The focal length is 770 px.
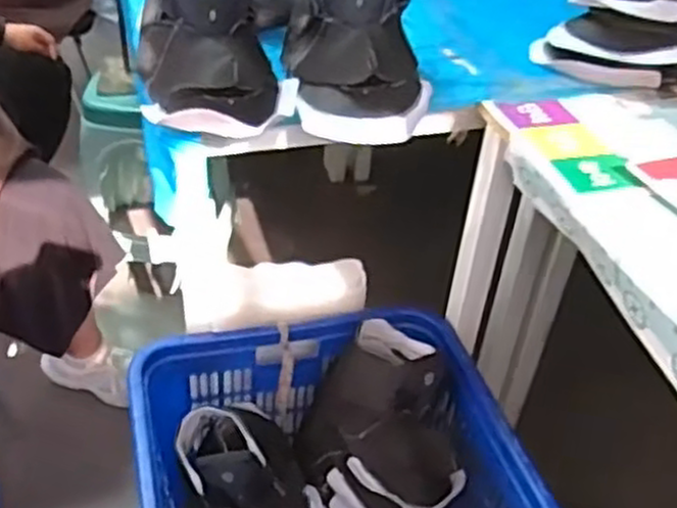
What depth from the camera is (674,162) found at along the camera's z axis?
0.93 m

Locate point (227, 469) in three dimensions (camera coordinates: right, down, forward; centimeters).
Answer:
(-15.7, 29.9, 104.4)

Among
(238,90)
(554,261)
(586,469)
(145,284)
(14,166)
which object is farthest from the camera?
(145,284)

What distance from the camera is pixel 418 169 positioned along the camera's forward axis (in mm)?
2245

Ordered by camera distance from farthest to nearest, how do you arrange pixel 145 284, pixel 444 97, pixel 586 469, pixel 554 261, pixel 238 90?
pixel 145 284 > pixel 586 469 > pixel 554 261 > pixel 444 97 > pixel 238 90

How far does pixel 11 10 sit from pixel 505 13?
1.36 meters

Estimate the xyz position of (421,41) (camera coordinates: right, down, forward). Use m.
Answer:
(0.113, -0.308, 1.161)

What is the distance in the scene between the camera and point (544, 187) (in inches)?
36.53

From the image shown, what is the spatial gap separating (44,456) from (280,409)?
0.55 m

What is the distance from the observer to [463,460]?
117.5 centimetres

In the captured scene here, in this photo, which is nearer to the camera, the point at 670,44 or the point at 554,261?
the point at 670,44

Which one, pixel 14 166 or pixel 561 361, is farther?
pixel 561 361

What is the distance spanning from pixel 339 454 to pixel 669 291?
1.876ft

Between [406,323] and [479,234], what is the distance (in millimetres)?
198

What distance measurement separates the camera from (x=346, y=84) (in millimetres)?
958

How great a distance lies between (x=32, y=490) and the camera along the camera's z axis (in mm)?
1455

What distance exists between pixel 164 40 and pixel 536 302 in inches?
30.41

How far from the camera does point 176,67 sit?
37.51 inches

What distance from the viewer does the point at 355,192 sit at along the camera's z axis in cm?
226.9

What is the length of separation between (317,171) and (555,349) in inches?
36.31

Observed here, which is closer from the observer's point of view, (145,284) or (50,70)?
(50,70)

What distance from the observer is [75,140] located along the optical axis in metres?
1.67

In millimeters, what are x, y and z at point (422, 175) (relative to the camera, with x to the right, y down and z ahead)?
(224, -220, 2246)
